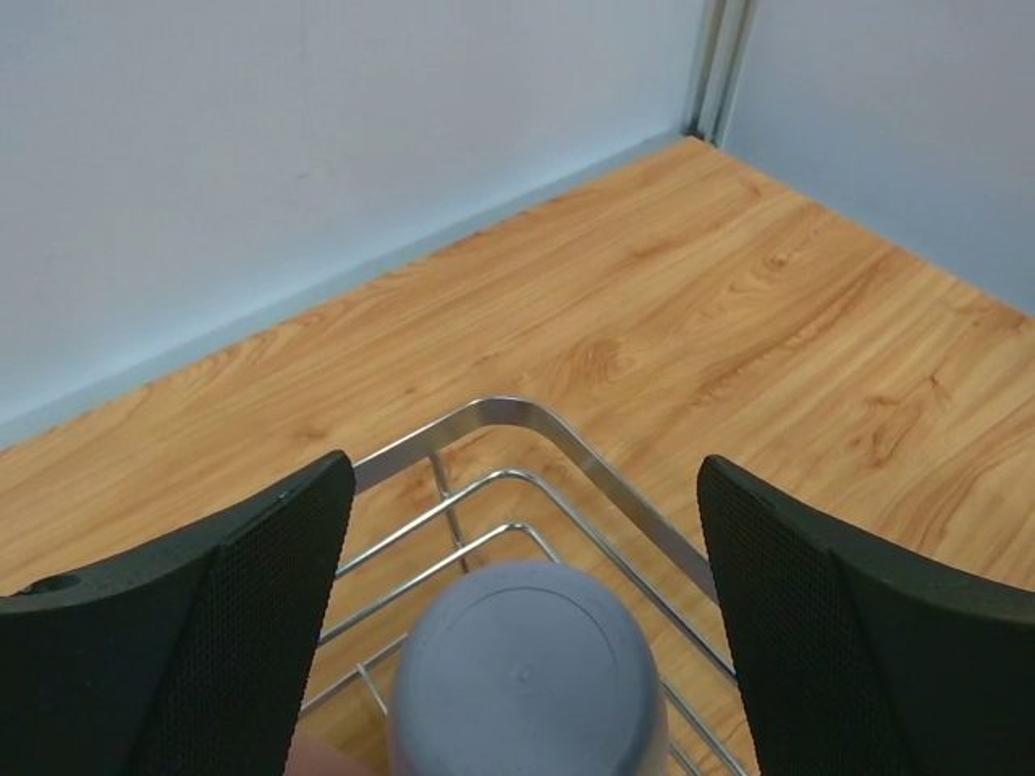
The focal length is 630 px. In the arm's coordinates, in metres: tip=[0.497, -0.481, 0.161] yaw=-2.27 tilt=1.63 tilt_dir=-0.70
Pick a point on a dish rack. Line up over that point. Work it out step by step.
Dish rack: pixel (494, 411)
Where the gripper would land: (523, 685)
Gap right in the image ≈ -0.010 m
Gap up in the image ≈ 0.043 m
Image right, in the arm's axes = (cos(yaw), sin(yaw)) = (cos(-2.27), sin(-2.27)) = (-0.644, -0.765)
Image up, in the arm's axes = (-sin(yaw), cos(yaw)) = (0.765, -0.644)
Move = gap right × image right + gap up × image up = -0.010 × (-0.644, -0.765) + 0.043 × (0.765, -0.644) = (0.039, -0.020) m
Goal = tip + move = (0.497, -0.481) + (0.039, -0.020) = (0.536, -0.501) m
Length of the move = √(0.039² + (-0.020)²) = 0.044 m
Lined up already (within 0.02 m)? 0.044 ≥ 0.02, so no
